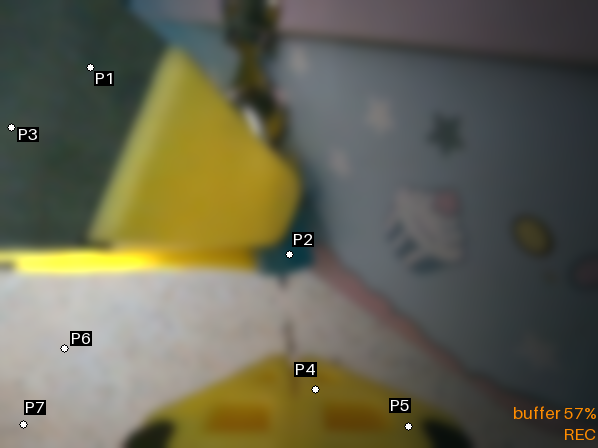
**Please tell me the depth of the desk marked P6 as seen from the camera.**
23.6 centimetres

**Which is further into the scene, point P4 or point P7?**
point P7

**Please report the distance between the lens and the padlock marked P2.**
9.0 centimetres

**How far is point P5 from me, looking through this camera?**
6.2 centimetres

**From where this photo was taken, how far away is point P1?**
6.1 centimetres

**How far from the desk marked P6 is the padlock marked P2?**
21.3 centimetres

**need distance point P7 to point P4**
22.2 centimetres

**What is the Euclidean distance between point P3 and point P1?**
1.5 centimetres

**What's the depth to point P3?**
5.7 centimetres

